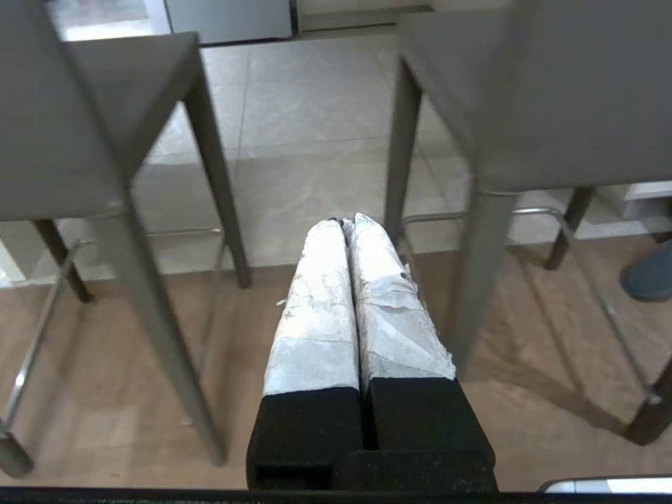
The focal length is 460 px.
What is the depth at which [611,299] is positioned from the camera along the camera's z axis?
40.31 inches

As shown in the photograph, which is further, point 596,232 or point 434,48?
point 596,232

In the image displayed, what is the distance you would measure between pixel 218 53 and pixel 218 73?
0.899ft

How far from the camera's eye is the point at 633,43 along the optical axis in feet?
1.112

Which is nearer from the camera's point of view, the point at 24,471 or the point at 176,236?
the point at 24,471

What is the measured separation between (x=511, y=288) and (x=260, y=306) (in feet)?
1.862

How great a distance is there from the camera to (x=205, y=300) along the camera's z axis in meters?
1.035

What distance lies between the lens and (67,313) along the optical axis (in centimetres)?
100.2

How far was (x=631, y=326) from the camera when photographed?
0.968 meters

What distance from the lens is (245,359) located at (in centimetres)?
91.8

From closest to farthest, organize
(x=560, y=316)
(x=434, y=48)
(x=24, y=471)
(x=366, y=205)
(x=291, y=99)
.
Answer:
(x=434, y=48), (x=24, y=471), (x=560, y=316), (x=366, y=205), (x=291, y=99)

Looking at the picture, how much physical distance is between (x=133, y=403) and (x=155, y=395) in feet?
0.139

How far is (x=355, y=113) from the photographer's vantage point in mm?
1726

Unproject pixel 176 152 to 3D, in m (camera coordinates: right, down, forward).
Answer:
(-0.552, -0.343, 1.534)

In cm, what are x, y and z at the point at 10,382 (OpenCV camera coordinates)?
(-67.0, 26.8, 87.5)

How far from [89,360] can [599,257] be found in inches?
46.44

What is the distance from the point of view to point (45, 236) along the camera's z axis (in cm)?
89.1

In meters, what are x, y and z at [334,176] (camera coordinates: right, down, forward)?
(-0.007, -0.236, 1.414)

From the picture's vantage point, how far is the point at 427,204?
1292 millimetres

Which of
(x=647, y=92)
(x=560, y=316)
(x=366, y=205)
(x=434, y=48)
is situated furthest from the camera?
(x=366, y=205)

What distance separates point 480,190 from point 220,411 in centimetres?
64.2

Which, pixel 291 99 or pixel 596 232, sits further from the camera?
pixel 291 99

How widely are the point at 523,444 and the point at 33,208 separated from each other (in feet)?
2.637
